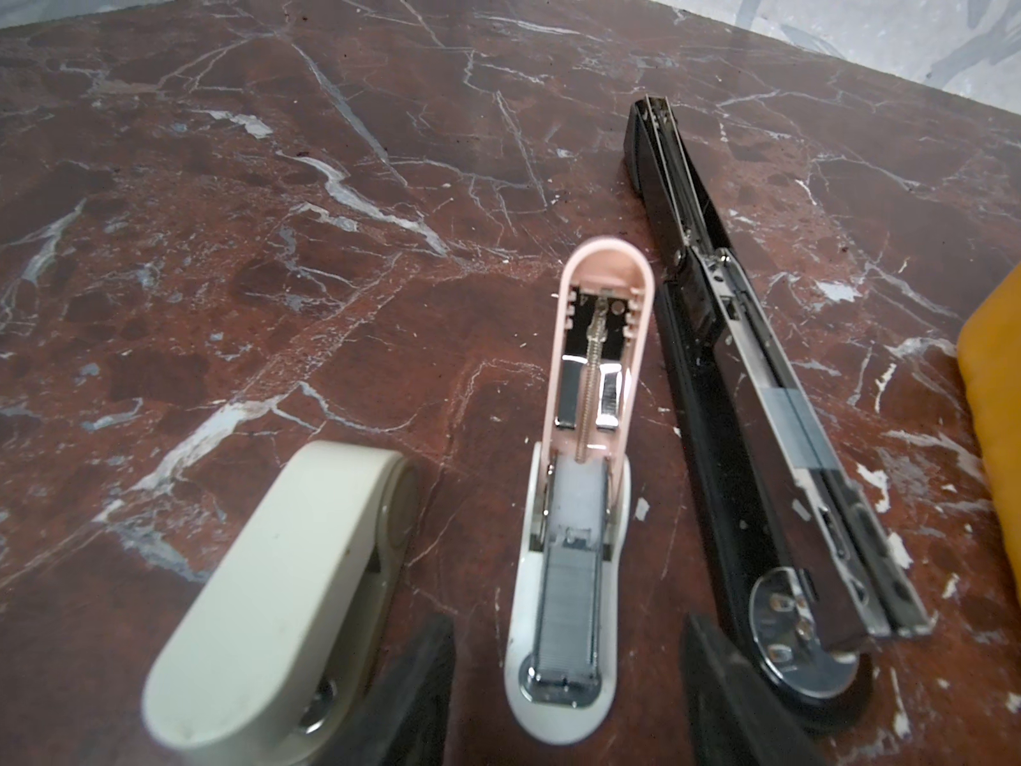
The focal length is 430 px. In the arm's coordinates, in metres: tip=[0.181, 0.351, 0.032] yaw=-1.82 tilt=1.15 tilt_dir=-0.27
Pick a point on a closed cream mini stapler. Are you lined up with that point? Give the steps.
Closed cream mini stapler: pixel (283, 597)
Spot straight below the gripper: (556, 641)
Error right in the picture ≈ -0.053 m
Error up in the picture ≈ 0.003 m
Picture right, in the arm's axes = (cos(yaw), sin(yaw)) = (cos(-1.82), sin(-1.82)) = (-0.247, -0.969)
Picture up, in the arm's axes = (-sin(yaw), cos(yaw)) = (0.969, -0.247)
Move = error right · picture right + error up · picture up = -0.053 · (-0.247, -0.969) + 0.003 · (0.969, -0.247) = (0.016, 0.051) m
Goal = tip + move = (0.181, 0.351) + (0.016, 0.051) = (0.197, 0.402) m
Distance to move = √(0.016² + 0.051²) = 0.053 m
Lined up (within 0.02 m)? 0.053 ≥ 0.02, so no
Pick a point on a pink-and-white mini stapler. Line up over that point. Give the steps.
Pink-and-white mini stapler: pixel (572, 503)
Spot straight below the gripper: (556, 641)
Error right in the picture ≈ 0.004 m
Error up in the picture ≈ 0.030 m
Picture right, in the arm's axes = (cos(yaw), sin(yaw)) = (cos(-1.82), sin(-1.82)) = (-0.247, -0.969)
Picture up, in the arm's axes = (-sin(yaw), cos(yaw)) = (0.969, -0.247)
Move = error right · picture right + error up · picture up = 0.004 · (-0.247, -0.969) + 0.030 · (0.969, -0.247) = (0.028, -0.011) m
Goal = tip + move = (0.181, 0.351) + (0.028, -0.011) = (0.209, 0.340) m
Distance to move = √(0.028² + (-0.011)²) = 0.030 m
Lined up before moving (within 0.02 m)? 0.030 ≥ 0.02, so no
